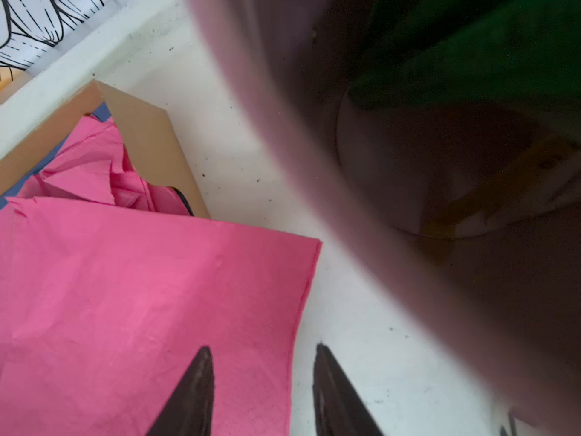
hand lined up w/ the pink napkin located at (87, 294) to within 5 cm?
No

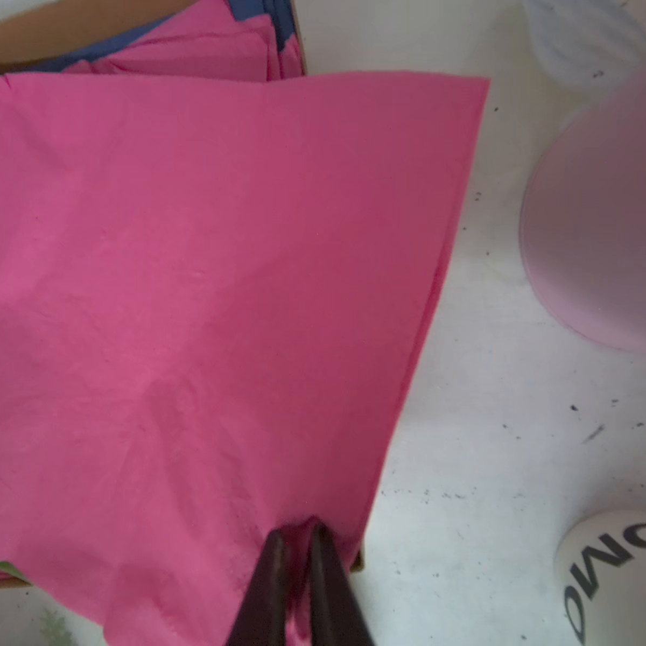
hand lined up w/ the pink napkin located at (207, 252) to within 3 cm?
No

